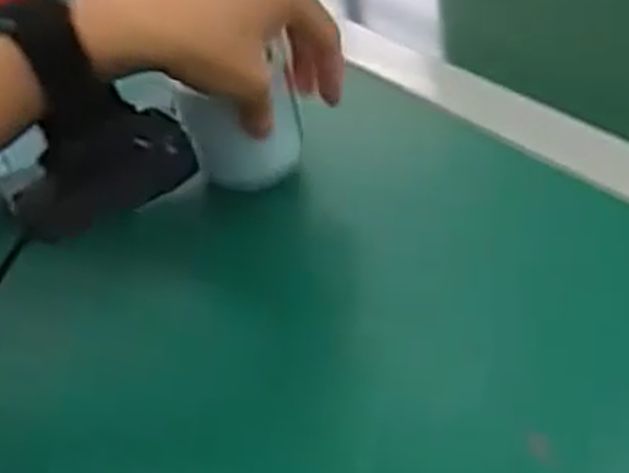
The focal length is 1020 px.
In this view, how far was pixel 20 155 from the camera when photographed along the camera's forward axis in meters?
0.500

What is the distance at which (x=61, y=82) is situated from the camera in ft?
1.278

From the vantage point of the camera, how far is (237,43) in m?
0.412

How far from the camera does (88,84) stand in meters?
0.395

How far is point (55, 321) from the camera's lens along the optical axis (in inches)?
19.02

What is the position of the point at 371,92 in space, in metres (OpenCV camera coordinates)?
(0.032, -0.082, 0.580)

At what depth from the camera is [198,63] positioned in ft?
1.344

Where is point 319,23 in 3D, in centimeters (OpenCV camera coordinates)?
(0.2, -9.5, 45.7)

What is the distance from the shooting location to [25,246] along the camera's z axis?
0.468 meters

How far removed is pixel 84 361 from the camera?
1.612ft

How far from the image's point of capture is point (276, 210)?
506 millimetres
